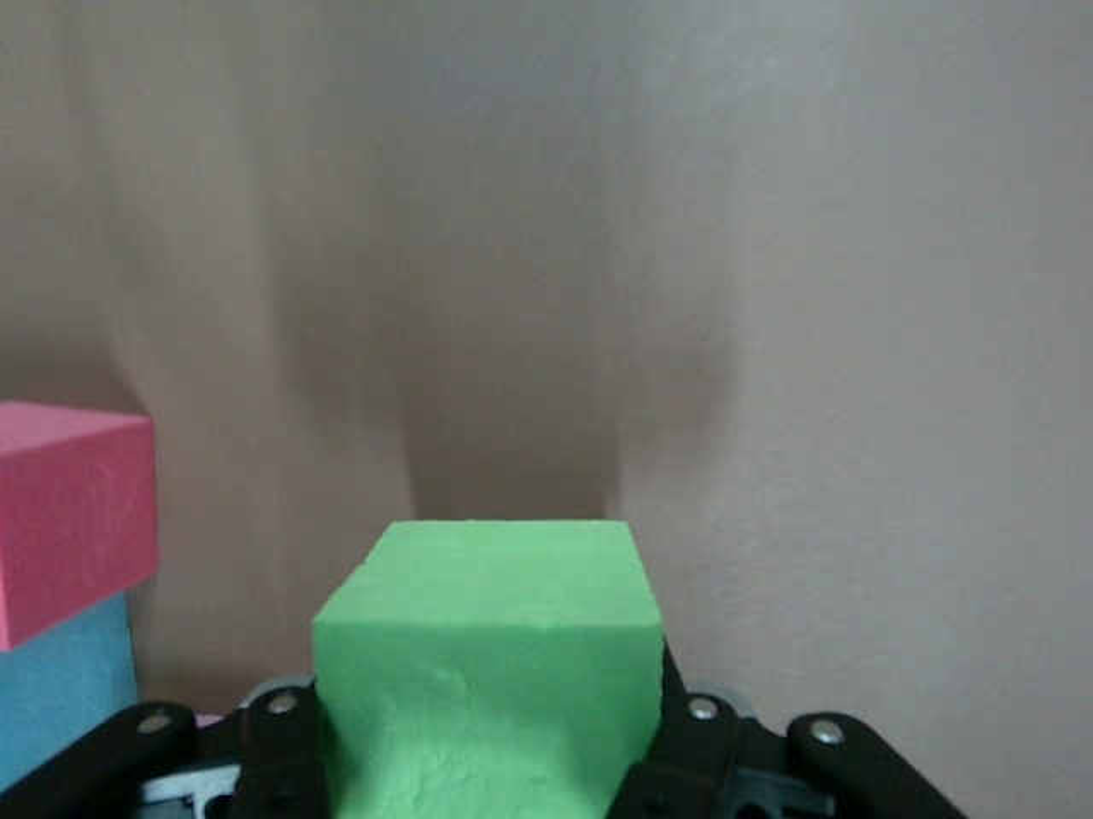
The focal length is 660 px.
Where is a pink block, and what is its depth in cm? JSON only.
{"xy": [77, 468], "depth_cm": 20.6}
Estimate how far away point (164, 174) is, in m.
0.221
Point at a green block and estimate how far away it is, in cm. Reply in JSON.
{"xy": [487, 652], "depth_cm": 10.7}
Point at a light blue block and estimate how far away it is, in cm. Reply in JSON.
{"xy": [70, 678], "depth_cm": 22.6}
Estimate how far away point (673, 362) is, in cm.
20.5
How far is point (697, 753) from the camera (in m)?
0.101
